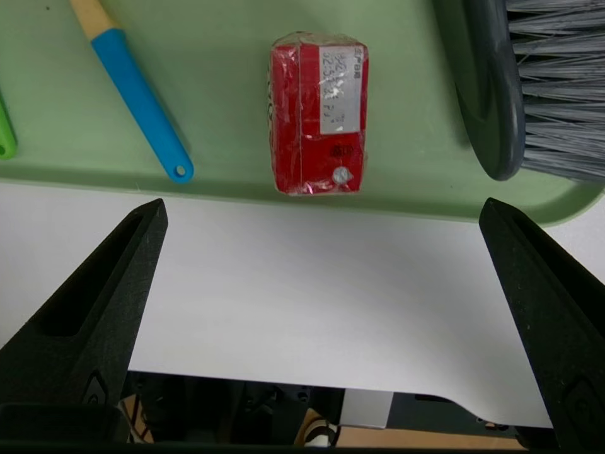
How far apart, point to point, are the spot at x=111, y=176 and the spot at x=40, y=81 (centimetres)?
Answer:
5.9 cm or so.
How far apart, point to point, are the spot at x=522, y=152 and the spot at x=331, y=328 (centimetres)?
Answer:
15.6 cm or so.
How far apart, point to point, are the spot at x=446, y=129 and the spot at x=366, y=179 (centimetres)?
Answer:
4.9 cm or so.
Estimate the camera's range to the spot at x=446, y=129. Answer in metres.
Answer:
It's 0.222 m away.
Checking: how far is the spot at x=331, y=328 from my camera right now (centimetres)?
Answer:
That's 27.2 cm.
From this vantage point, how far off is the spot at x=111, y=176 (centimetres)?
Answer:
That's 22.9 cm.
